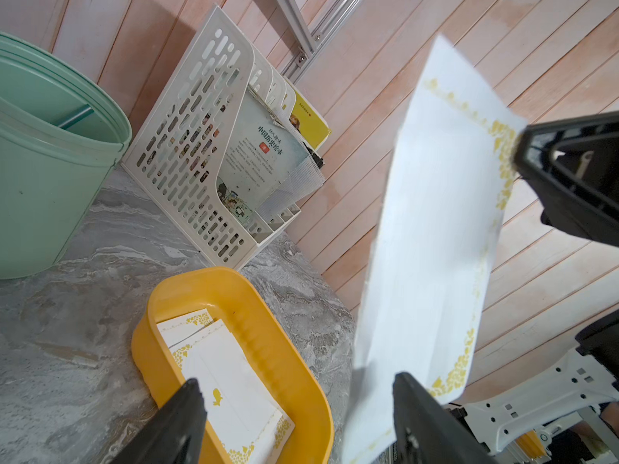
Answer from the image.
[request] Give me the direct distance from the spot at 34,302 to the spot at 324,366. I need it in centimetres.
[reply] 42.0 centimetres
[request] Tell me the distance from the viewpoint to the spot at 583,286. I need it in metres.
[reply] 0.643 metres
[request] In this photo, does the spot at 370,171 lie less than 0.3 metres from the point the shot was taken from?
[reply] nope
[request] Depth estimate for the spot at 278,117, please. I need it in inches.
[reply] 16.9 inches
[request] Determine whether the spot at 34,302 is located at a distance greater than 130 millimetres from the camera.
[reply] yep
